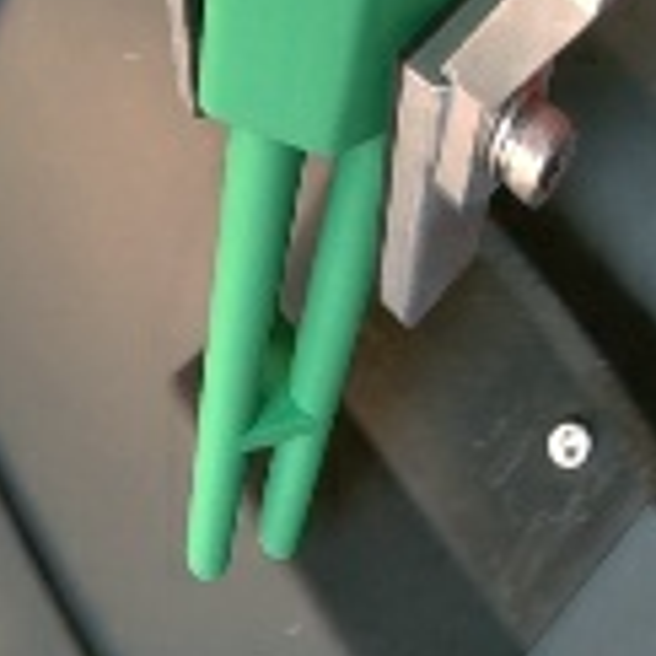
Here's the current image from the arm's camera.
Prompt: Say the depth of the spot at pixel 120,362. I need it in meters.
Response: 0.330

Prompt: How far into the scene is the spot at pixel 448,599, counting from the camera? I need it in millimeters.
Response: 252

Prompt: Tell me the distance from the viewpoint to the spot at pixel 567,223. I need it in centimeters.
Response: 24.0

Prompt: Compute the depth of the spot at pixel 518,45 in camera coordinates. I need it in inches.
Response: 3.8

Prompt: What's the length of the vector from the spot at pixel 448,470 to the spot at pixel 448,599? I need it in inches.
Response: 1.1

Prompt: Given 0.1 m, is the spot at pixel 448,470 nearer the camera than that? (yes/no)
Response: No

